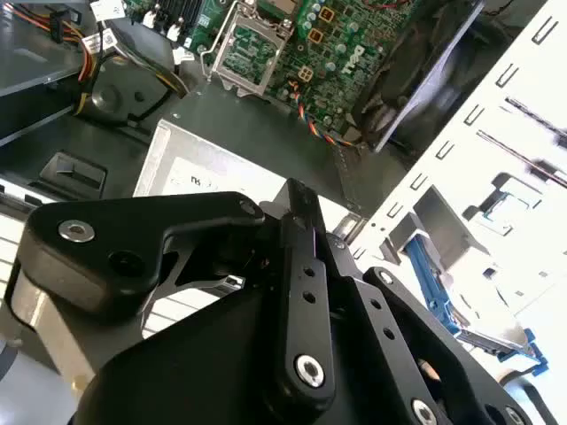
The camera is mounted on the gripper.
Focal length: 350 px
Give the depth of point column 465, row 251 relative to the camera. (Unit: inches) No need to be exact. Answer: 10 in
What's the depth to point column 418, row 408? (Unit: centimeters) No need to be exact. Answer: 6 cm
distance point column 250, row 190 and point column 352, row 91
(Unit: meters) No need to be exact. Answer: 0.17 m
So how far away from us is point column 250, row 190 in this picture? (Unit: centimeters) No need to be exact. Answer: 22 cm
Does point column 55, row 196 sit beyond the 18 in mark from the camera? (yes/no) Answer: no
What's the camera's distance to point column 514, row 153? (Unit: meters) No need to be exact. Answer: 0.36 m
